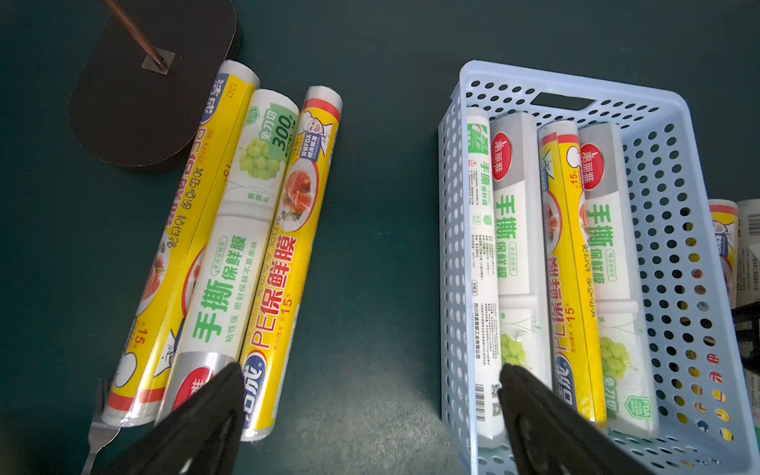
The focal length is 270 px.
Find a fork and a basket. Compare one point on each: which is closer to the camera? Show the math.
Fork: pixel (104, 432), depth ≈ 22.7 cm
Basket: pixel (674, 295), depth ≈ 27.4 cm
Comparison: 22.7 < 27.4
Closer to the camera: fork
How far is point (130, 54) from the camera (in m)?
0.278
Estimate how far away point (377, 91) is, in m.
0.328
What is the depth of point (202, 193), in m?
0.240
